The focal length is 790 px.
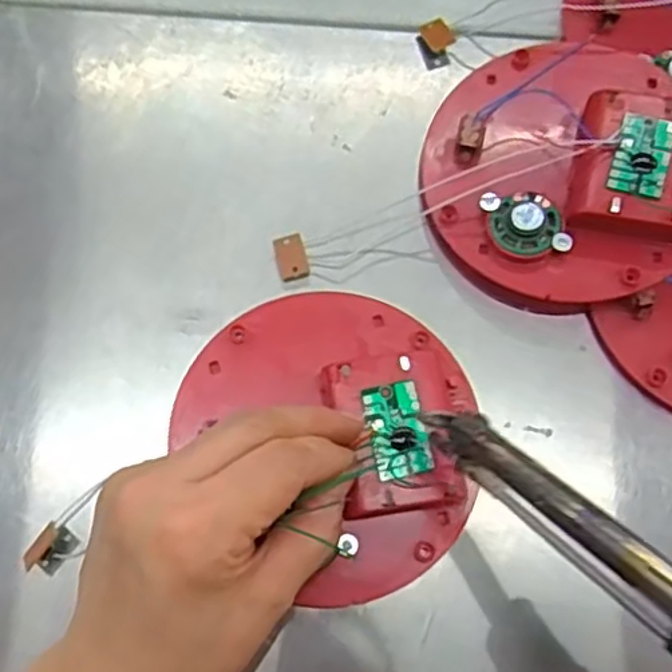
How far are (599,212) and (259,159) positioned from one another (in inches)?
5.78

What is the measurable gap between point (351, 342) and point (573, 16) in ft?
0.632

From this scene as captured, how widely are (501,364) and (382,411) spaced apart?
66 millimetres

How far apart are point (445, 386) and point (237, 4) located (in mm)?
209

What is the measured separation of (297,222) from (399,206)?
0.152ft

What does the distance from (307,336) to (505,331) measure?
8.7 cm

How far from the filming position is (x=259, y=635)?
0.827ft

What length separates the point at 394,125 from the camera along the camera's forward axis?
36.2 centimetres

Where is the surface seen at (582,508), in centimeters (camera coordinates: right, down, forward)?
(7.1, 5.0, 22.5)

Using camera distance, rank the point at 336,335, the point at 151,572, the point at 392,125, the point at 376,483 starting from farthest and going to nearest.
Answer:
the point at 392,125
the point at 336,335
the point at 376,483
the point at 151,572

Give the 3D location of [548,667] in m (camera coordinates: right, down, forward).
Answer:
(0.101, 0.158, 0.369)

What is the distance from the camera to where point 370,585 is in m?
0.300

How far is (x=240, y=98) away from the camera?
0.360 meters

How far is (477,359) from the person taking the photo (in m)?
0.337

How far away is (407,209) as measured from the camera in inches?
13.91

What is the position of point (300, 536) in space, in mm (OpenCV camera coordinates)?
(-12, 67, 261)

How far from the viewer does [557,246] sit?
324 millimetres

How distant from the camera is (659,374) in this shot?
325mm

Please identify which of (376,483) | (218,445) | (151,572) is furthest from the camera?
(376,483)

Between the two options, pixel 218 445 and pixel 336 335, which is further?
pixel 336 335

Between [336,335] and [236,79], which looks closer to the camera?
[336,335]

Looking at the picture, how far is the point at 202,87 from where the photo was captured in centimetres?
36.0
